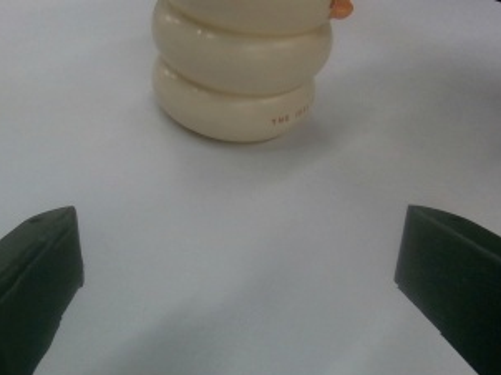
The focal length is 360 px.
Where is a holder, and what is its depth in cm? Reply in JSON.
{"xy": [243, 67], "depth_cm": 17.6}
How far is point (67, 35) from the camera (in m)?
0.289
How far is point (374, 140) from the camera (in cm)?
23.5
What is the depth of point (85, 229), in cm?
16.5
